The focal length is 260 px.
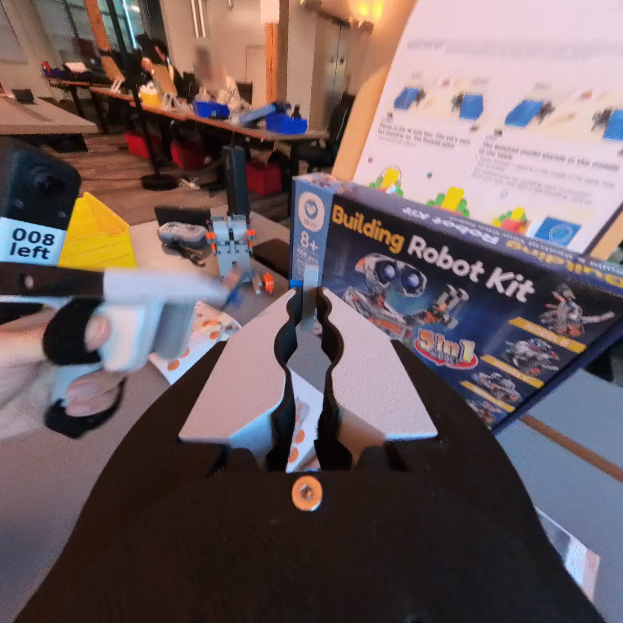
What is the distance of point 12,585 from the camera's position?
200 millimetres

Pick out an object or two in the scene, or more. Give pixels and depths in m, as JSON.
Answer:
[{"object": "shiny metal screw", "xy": [306, 493], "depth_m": 0.052}, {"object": "dark-blue cardboard kit box", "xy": [472, 303], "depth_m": 0.233}, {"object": "smooth grey plastic beam", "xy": [309, 286], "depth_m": 0.142}]

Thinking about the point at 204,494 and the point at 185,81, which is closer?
the point at 204,494

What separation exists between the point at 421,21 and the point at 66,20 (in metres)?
7.63

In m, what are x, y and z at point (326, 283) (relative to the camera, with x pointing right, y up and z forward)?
(0.020, 0.038, 0.352)

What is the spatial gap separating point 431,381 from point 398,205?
0.23 metres

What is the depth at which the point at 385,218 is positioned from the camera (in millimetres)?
255

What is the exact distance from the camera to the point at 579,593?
42 mm

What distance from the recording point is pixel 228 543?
4.4 centimetres

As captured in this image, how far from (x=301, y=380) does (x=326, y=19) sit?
7.22 metres

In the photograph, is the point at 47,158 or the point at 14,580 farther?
the point at 14,580

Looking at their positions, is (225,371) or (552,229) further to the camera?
(552,229)

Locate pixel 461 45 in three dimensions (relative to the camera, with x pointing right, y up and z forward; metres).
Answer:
(0.168, 0.296, 0.291)

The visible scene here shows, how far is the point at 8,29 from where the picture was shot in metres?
4.18

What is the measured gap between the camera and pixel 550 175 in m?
0.27

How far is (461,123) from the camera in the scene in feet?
0.99

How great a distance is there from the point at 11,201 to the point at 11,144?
0.113 feet

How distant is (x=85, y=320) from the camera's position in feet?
0.48
